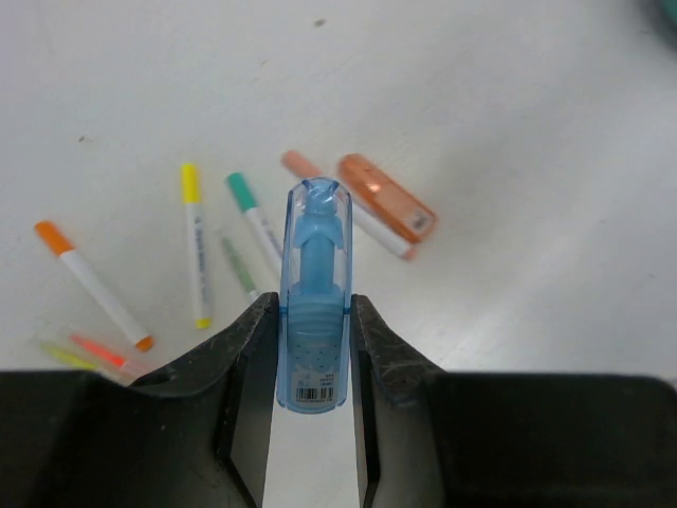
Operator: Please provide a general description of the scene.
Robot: A dark two-fingered gripper holds a translucent blue object bearing a barcode label above a pale surface. Several slender markers and pens in various colours lie scattered on the surface, along with a thicker orange item. Part of a dark green object is visible at the upper right corner.
Operator: I want to know how far the light blue highlighter at [314, 302] is from the camera. Give it in centimeters. Just the number.
Robot: 13.9
Operator: Range to the spot at pixel [105, 236]? Give it in centimeters. Just the number.
Robot: 31.1
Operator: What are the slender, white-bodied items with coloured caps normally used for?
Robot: Drawing, colouring or writing.
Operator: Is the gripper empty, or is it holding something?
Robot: It is holding something.
